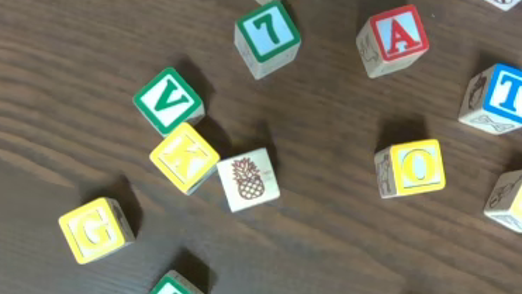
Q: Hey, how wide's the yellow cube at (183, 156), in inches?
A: That'd be about 1.3 inches.
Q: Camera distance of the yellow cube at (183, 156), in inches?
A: About 10.4 inches from the camera.
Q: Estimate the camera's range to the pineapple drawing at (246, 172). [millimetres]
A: 264 millimetres or so.
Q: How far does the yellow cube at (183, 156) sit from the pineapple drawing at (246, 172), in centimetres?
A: Close to 3.8 centimetres.
